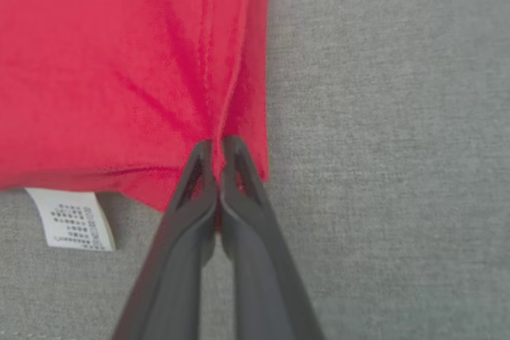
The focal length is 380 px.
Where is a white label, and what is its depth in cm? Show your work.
Position in the image: (73, 218)
Opposite edges: (68, 248), (72, 192)
Span in the image = sqrt((72 - 68)^2 + (248 - 192)^2) = 56 px
Physical span: about 1.9 cm
Depth = focal length * physical span / span in the image = 380 * 1.9 / 56 = 12.9 cm
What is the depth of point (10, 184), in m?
0.13
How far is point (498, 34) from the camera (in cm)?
11.2
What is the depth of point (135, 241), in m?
0.12
